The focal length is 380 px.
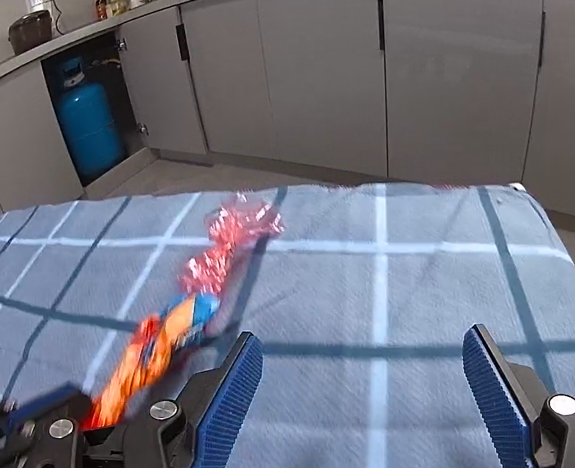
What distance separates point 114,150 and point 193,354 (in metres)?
1.78

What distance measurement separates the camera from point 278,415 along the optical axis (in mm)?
206

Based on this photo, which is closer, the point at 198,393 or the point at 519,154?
the point at 198,393

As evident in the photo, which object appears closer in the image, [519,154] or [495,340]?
[495,340]

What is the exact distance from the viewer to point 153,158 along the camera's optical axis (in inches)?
73.36

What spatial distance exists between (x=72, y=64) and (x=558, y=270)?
194.4 cm

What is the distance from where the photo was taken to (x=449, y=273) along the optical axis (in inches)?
10.53

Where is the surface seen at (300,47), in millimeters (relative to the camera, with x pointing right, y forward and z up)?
(20, 1069, 577)

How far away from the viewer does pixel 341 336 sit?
242mm

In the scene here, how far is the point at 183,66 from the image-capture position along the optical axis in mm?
1366

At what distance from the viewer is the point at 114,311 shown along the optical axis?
296mm

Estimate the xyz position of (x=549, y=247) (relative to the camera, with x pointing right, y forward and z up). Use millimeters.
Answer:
(224, 268, -12)

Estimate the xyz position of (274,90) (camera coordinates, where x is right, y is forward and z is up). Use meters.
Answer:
(-0.058, 1.220, 0.485)

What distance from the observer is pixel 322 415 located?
0.20 meters

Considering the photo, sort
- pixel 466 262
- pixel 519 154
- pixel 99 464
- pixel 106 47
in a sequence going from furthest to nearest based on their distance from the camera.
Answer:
pixel 106 47
pixel 519 154
pixel 466 262
pixel 99 464

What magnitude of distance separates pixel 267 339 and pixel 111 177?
173.4 cm

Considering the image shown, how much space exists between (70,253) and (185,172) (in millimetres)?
1330

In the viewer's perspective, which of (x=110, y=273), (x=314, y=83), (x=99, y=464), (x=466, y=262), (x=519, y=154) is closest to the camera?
(x=99, y=464)

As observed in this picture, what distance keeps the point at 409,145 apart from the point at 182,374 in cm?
100.4

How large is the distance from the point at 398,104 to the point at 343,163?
0.993 feet

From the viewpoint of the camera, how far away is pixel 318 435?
0.626ft

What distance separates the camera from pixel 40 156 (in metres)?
1.32

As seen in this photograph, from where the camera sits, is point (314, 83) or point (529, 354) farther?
point (314, 83)
